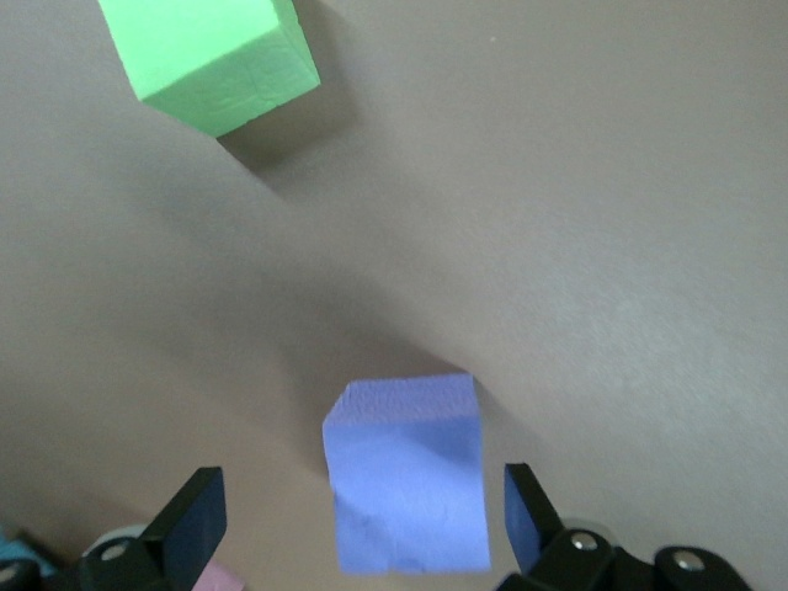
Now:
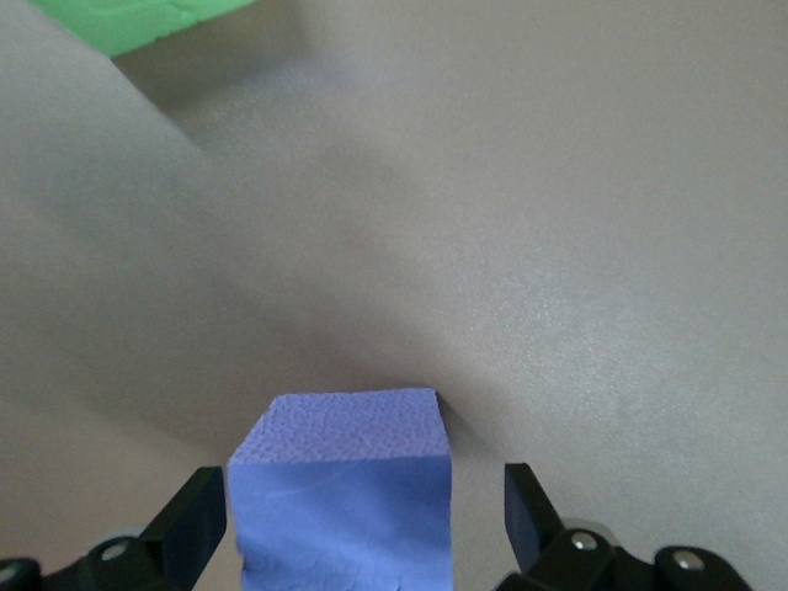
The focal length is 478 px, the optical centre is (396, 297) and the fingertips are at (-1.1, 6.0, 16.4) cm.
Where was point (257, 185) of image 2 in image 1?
[326, 223]
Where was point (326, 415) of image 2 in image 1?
[388, 394]
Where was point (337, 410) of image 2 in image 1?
[397, 390]
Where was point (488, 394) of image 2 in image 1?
[513, 376]
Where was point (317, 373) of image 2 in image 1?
[379, 365]
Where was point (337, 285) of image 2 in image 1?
[390, 295]
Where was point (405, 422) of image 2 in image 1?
[447, 397]
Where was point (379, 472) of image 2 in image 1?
[429, 429]
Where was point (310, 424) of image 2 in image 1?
[377, 399]
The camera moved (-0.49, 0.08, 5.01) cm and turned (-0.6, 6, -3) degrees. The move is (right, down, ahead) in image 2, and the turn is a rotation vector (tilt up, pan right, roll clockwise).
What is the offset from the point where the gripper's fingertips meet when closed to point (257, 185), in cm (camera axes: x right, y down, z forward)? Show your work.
Same point in image 1: (326, 223)
Lens distortion: small
Corrected for the turn = (326, 223) rotated by (0.6, -6, 3) degrees = (278, 211)
Shift in y = 211 - 185 = 26 px
Pixels from centre = 211 - 297 = -86 px
Depth = (focal length * move down - pixels from centre * move ahead) / shift = (478 * 0.08 - (-86) * 5.01) / 26 = (38.24 - (-430.86)) / 26 = 469.1 / 26 = 18.0 cm
Right of the camera = (x - centre x) * depth / focal length = (257 - 396) * 18.0 / 478 = -5.2 cm
Down from the camera = (y - centre y) * depth / focal length = (185 - 297) * 18.0 / 478 = -4.2 cm
From the fingertips = (right, down, depth) - fingertips = (-5.2, -4.2, 18.0) - (-1.1, 6.0, 16.4) = (-4.1, -10.2, 1.6) cm
Would the fingertips close on that exact spot? no
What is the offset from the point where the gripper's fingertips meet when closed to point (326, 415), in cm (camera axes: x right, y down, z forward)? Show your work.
Same point in image 1: (388, 394)
Lens distortion: small
Corrected for the turn = (388, 394) rotated by (0.6, -6, 3) degrees = (333, 388)
Shift in y = 388 - 415 = -27 px
Pixels from centre = 388 - 297 = 91 px
Depth = (focal length * move down - pixels from centre * move ahead) / shift = (478 * 0.08 - 91 * 5.01) / (-27) = (38.24 - 455.91) / (-27) = -417.67 / (-27) = 15.5 cm
Right of the camera = (x - centre x) * depth / focal length = (326 - 396) * 15.5 / 478 = -2.3 cm
Down from the camera = (y - centre y) * depth / focal length = (415 - 297) * 15.5 / 478 = 3.8 cm
From the fingertips = (right, down, depth) - fingertips = (-2.3, 3.8, 15.5) - (-1.1, 6.0, 16.4) = (-1.2, -2.2, -0.9) cm
Would the fingertips close on that exact spot? no
